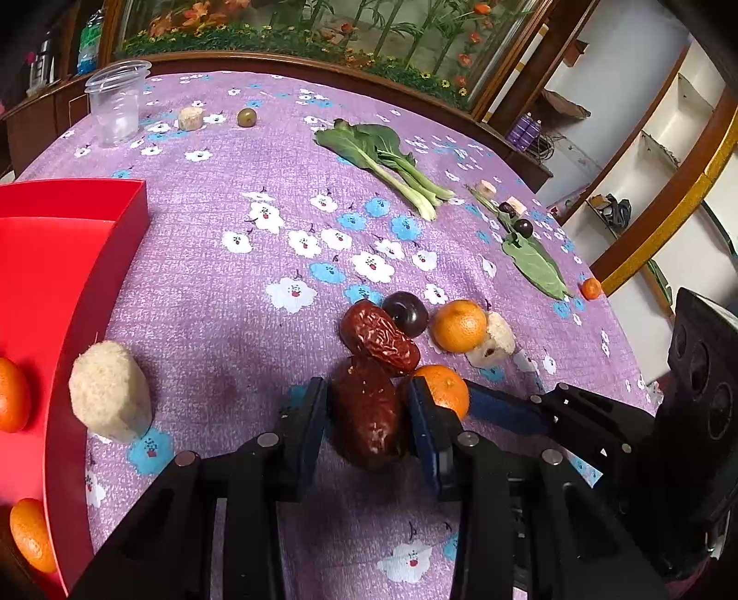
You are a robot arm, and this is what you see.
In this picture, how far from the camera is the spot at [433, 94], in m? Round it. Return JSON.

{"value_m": 1.04}

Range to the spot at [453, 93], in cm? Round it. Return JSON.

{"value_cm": 105}

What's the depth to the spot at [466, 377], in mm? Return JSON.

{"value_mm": 167}

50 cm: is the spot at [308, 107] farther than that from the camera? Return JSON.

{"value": false}

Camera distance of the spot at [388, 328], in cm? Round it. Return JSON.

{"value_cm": 14}

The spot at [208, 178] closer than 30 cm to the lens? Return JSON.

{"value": true}

